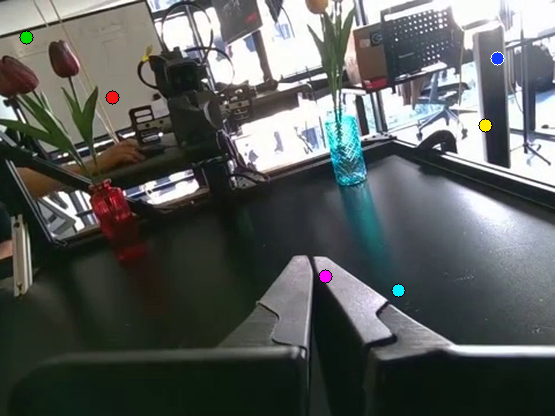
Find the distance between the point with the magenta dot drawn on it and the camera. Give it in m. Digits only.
0.09

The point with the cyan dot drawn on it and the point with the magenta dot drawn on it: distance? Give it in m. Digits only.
0.30

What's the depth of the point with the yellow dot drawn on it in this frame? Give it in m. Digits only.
2.30

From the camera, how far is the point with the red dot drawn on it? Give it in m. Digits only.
2.94

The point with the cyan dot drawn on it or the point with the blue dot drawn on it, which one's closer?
point with the cyan dot drawn on it

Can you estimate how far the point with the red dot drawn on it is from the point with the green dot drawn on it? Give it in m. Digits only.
0.70

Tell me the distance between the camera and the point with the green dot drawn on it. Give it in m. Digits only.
2.75

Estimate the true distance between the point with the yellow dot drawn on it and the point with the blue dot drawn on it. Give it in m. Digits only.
0.39

